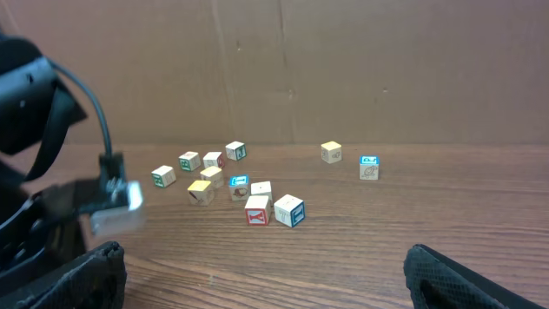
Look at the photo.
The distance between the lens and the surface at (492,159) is 486 millimetres.
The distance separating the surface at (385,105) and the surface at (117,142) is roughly 766 millimetres.
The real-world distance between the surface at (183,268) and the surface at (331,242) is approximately 186 millimetres.
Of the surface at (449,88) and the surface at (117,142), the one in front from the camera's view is the surface at (449,88).
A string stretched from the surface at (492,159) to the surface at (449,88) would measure 144 millimetres.
